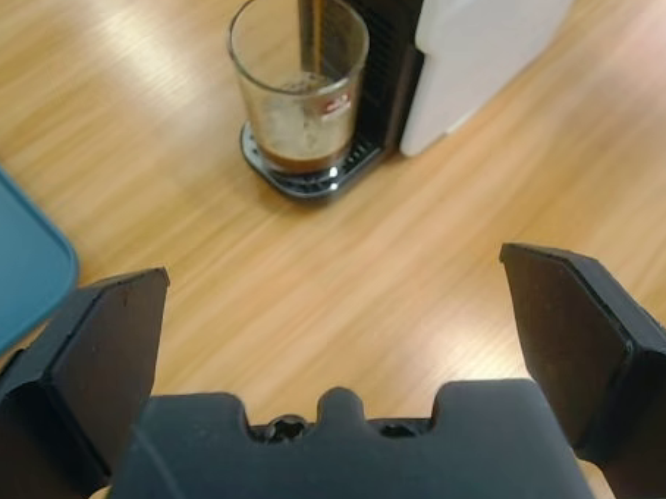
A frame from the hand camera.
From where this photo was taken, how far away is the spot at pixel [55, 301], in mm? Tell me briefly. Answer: Seen from the camera, the spot at pixel [55, 301] lies at a depth of 274 mm.
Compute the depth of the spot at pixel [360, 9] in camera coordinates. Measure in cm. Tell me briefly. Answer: The spot at pixel [360, 9] has a depth from the camera of 24.6 cm.
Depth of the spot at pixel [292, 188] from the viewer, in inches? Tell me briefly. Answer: Looking through the camera, the spot at pixel [292, 188] is about 11.7 in away.
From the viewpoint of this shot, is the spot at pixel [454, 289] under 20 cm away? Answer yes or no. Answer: No
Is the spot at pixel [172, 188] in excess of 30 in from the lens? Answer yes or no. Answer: No
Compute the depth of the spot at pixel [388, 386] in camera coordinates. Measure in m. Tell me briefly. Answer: The camera is separated from the spot at pixel [388, 386] by 0.267 m.
